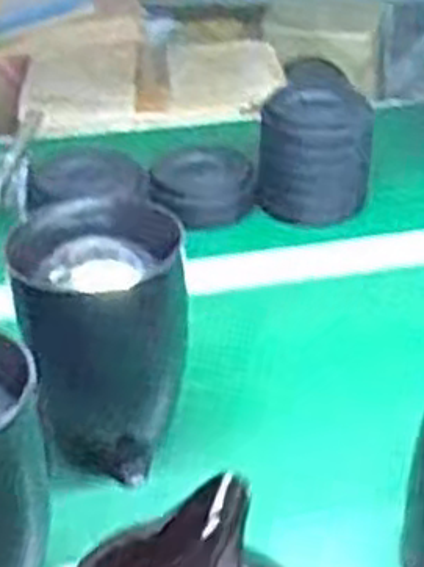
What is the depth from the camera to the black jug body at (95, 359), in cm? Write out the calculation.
Edges: (99, 197), (122, 484)
Real span across the view ≈ 23.0 cm
Span in the image = √((122 - 99)² + (484 - 197)²) = 288 px
Focal length ≈ 1030 px
Depth = focal length · real span / span in the image = 1030 · 23.0 / 288 = 82.3 cm
